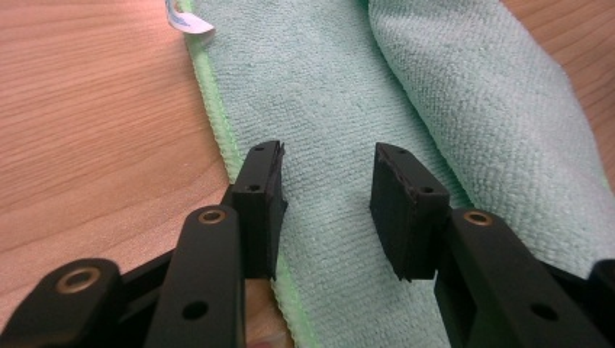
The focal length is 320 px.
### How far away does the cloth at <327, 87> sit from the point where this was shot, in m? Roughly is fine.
approximately 0.13 meters

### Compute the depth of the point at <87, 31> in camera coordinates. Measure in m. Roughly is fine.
approximately 0.14 meters

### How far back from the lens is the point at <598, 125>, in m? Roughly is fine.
approximately 0.16 meters

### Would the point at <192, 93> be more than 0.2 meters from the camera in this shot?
nope

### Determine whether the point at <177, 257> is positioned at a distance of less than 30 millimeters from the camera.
nope

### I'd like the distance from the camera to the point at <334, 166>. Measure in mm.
approximately 107 millimeters

